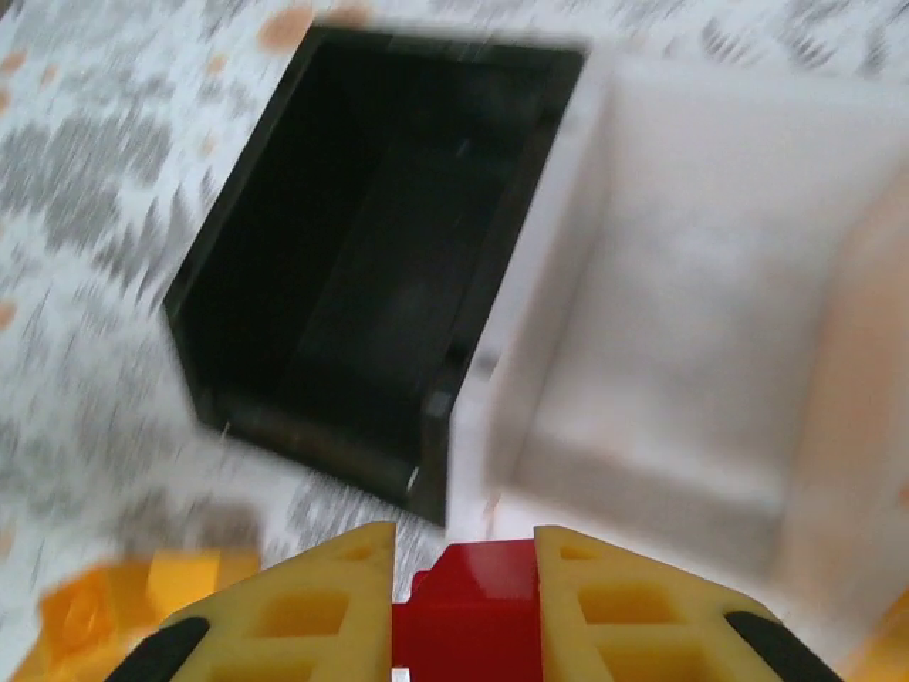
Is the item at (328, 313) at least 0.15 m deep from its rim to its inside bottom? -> No
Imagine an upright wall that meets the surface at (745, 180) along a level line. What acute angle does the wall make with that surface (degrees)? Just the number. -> 1
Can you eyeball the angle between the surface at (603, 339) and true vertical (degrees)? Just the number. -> 88
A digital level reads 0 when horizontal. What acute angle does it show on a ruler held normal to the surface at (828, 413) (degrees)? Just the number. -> 1
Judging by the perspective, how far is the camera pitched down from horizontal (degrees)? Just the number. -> 67
